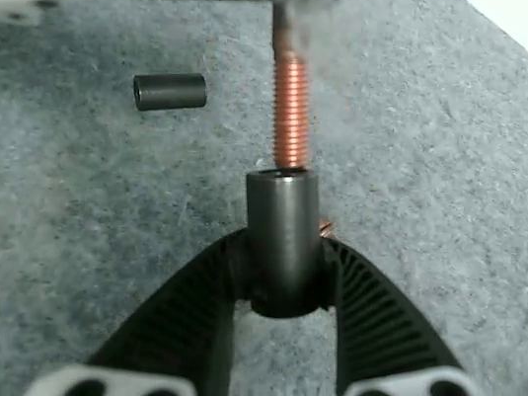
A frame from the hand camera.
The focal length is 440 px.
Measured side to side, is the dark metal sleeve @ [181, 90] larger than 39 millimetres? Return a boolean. false
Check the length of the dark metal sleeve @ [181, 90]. Somewhere around 34 millimetres.
